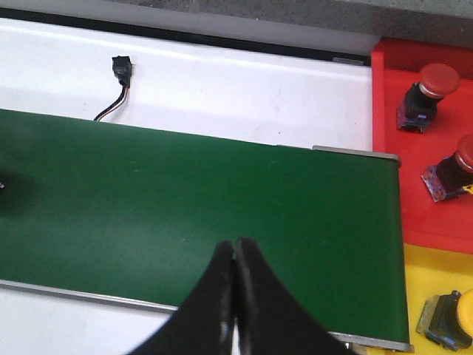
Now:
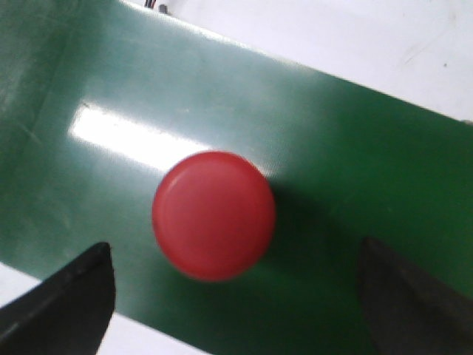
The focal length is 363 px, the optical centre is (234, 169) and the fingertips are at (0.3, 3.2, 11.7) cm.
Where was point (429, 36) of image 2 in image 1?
[267, 120]
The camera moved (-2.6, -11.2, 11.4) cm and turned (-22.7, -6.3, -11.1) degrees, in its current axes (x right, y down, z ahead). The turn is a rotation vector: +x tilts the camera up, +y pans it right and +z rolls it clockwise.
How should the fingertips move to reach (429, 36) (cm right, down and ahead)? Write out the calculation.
In image 1: (267, 120)
Lens distortion: small
Without the rotation = (267, 120) rotated by (22.7, 6.3, 11.1) degrees = (342, -32)
Parallax in x = 342 − 429 = -87 px
Pixels from centre = 342 − 234 = 108 px
Depth = (focal length × move right − pixels from centre × move ahead) ÷ parallax = (363 × (-2.6) − 108 × 11.4) ÷ (-87) = (-943.8 − 1231.2) ÷ (-87) = -2175 ÷ (-87) = 25.0 cm
Right of the camera = (x − centre x) × depth ÷ focal length = (429 − 234) × 25.0 ÷ 363 = 13.4 cm
Down from the camera = (y − centre y) × depth ÷ focal length = (36 − 169) × 25.0 ÷ 363 = -9.2 cm
Offset = (right, down, depth) − fingertips = (13.4, -9.2, 25.0) − (0.3, 3.2, 11.7) = (13.1, -12.4, 13.3) cm
Would the fingertips close on that exact spot? no
